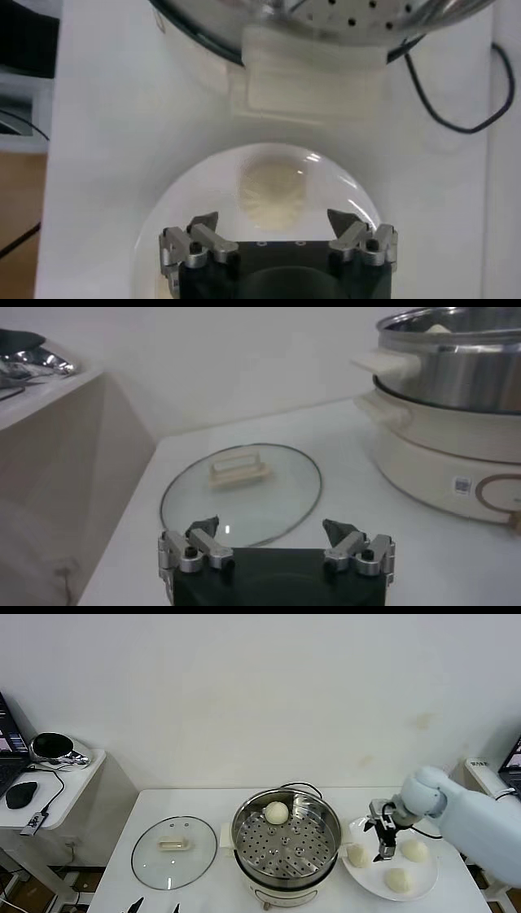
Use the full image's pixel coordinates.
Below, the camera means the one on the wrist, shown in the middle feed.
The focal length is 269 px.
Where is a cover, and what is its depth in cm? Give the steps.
Pixel: (241, 494)
Endpoints: (163, 495), (320, 495)
Size in the image = 320 - 163 = 157 px
Real size ≈ 27.8 cm
Depth = focal length × real size / size in the image = 269 × 27.8 / 157 = 47.6 cm
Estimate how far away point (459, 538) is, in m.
0.312
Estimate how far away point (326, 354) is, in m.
0.651
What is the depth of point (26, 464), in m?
0.725
